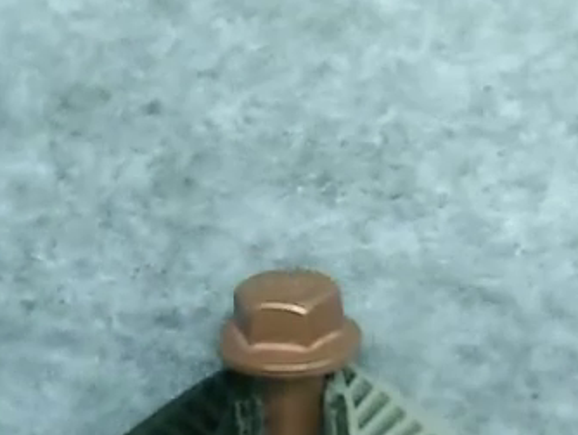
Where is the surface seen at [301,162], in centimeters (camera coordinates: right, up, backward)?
(0.2, 0.8, -11.5)

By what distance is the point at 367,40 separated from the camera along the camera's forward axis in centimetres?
11.2

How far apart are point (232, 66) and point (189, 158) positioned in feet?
0.048

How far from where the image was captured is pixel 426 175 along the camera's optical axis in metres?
0.115

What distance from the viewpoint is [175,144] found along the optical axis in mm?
116

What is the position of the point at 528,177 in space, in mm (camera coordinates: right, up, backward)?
(35, 6, -114)

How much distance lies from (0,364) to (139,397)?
2.2cm

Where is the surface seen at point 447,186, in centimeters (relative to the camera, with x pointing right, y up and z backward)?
(2.3, 0.5, -11.5)

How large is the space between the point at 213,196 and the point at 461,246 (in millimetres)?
38

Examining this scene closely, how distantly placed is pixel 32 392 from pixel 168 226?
0.115 ft

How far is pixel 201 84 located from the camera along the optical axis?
11.4cm

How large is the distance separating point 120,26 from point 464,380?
0.241 ft

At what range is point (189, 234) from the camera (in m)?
0.118

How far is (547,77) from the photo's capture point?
11.1 centimetres

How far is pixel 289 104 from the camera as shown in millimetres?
114

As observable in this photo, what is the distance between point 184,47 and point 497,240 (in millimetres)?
54

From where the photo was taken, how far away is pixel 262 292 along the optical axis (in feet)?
0.361

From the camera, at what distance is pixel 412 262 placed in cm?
11.7
